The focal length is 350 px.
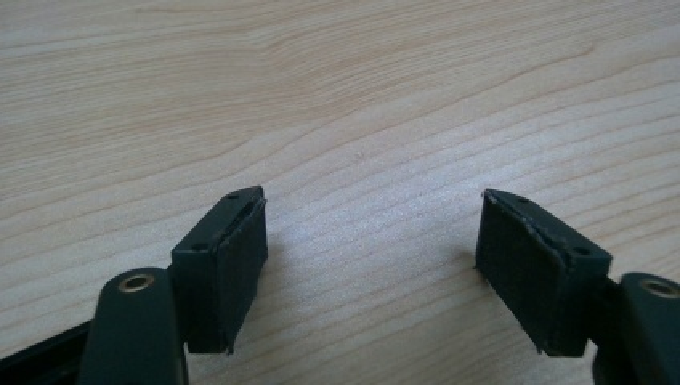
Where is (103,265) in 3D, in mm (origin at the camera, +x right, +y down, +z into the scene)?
(-72, 22, 105)

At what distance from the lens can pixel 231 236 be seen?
0.071 meters

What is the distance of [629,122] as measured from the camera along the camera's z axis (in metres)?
0.134

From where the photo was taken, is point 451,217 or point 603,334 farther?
point 451,217

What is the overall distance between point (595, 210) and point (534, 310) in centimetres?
6.6

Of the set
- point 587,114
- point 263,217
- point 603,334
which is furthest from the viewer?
point 587,114

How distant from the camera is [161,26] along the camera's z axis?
6.35 inches

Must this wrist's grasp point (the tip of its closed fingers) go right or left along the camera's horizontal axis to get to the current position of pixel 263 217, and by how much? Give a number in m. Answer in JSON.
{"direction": "left", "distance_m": 0.029}

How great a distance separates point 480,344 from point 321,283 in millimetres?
47

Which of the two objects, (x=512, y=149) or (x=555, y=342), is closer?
(x=555, y=342)

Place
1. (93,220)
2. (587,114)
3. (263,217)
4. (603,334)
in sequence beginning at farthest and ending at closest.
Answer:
1. (587,114)
2. (93,220)
3. (263,217)
4. (603,334)

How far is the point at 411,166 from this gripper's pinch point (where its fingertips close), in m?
0.025

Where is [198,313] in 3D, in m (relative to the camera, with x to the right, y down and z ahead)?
(-0.027, 0.023, 0.066)

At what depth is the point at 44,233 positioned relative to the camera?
110 millimetres

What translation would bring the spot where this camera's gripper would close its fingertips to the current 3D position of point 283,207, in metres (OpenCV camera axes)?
(-0.028, -0.003, 0.002)

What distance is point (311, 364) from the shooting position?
0.303ft

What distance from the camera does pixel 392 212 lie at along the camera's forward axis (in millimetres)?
114

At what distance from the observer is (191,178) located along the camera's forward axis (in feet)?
0.395

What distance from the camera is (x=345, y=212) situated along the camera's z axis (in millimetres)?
114

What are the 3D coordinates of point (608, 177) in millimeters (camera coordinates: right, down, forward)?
(94, -6, 121)

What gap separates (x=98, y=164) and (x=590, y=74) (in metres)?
0.199

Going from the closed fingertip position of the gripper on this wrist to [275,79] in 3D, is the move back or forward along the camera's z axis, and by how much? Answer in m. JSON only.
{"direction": "forward", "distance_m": 0.031}

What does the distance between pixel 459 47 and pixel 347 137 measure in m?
0.072

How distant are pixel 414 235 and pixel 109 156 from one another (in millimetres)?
111

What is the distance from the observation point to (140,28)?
16.1 centimetres

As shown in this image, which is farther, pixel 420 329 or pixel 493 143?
pixel 493 143

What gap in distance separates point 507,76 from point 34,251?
0.600 ft
